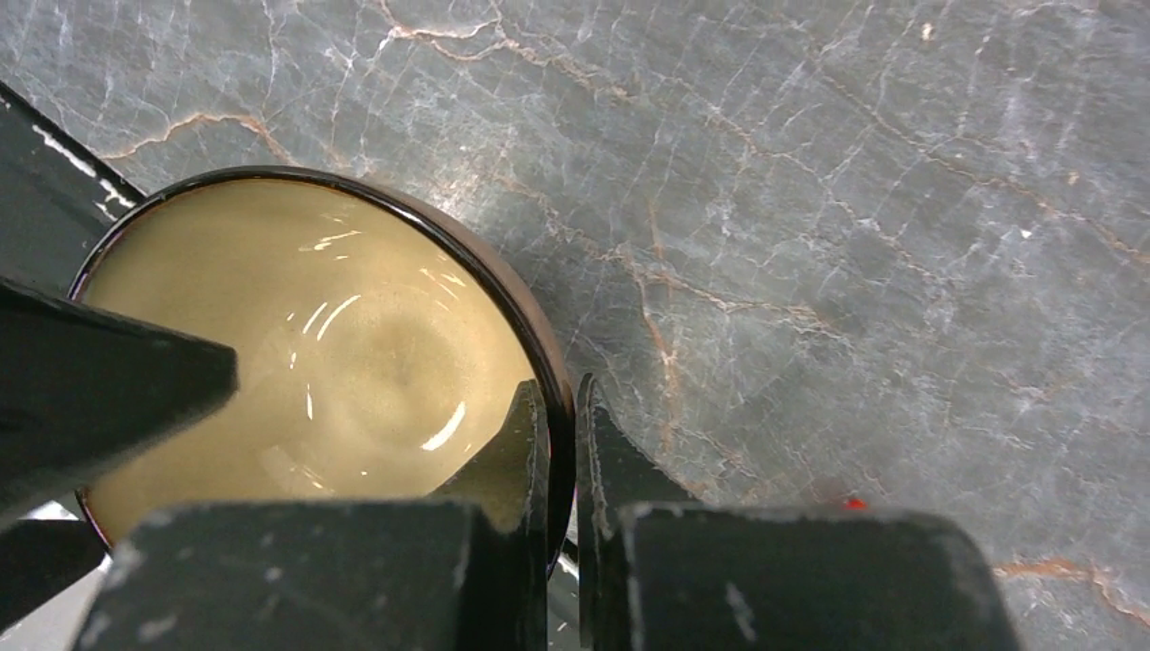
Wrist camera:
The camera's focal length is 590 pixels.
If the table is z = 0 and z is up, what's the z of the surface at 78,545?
Around 7.0cm.
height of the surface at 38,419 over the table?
Around 13.6cm.
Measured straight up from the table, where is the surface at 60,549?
Around 7.4cm.
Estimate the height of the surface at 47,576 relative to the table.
Around 7.9cm.
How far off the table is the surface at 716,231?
Around 0.0cm.
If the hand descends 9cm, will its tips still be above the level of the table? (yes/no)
No.
